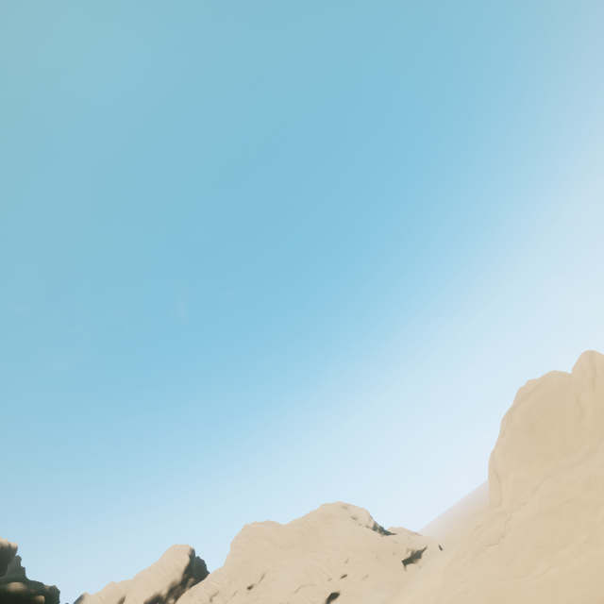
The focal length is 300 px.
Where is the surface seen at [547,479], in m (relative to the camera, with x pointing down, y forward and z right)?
(8.51, 14.45, 11.77)

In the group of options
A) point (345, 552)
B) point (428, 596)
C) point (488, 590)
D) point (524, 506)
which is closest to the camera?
point (488, 590)

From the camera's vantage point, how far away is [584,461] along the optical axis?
13.8 meters

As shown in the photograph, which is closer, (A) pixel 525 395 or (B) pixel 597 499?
(B) pixel 597 499

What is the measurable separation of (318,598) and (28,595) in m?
47.1

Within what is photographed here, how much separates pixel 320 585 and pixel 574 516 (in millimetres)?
58614

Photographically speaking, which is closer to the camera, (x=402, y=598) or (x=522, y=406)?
(x=522, y=406)

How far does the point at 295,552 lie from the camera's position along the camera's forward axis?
207ft

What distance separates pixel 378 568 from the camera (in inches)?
2108

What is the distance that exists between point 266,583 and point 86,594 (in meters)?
54.7

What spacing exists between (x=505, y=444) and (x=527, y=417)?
79.9 inches

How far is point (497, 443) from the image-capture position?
18.4 m

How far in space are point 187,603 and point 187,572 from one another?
28.1 ft

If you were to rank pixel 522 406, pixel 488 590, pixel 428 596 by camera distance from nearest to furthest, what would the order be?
pixel 488 590
pixel 522 406
pixel 428 596

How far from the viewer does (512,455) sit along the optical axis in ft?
56.6

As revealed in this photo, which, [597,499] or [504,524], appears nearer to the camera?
[597,499]

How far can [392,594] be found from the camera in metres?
48.3

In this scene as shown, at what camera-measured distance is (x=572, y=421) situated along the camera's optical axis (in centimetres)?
1549

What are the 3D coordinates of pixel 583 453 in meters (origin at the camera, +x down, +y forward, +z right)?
(7.01, 13.98, 13.04)

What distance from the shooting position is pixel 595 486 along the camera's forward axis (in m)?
12.5

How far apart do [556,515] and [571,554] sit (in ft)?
5.28

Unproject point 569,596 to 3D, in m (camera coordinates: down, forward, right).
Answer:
(10.89, 11.15, 9.88)

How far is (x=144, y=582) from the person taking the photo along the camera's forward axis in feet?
232
